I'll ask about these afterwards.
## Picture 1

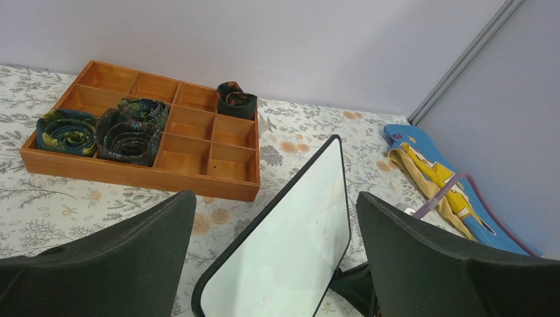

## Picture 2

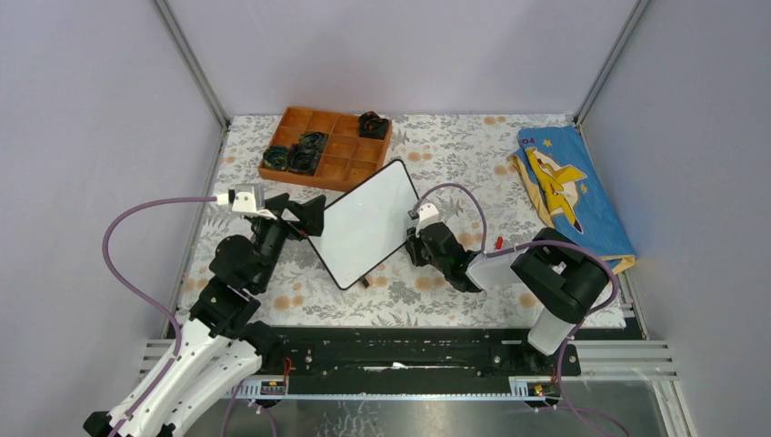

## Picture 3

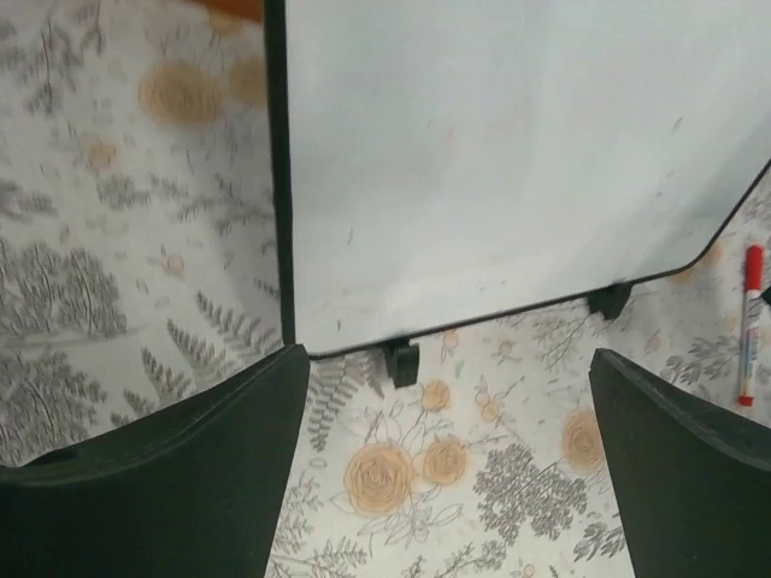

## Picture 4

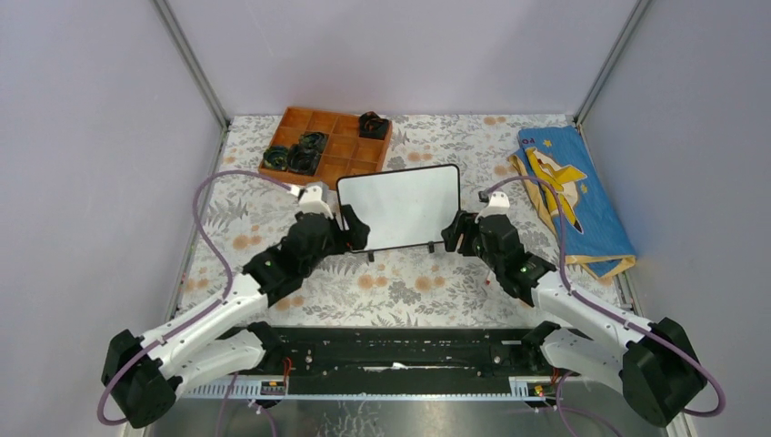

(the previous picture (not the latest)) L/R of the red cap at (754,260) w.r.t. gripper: right
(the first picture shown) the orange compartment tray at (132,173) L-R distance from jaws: left by 22.7cm
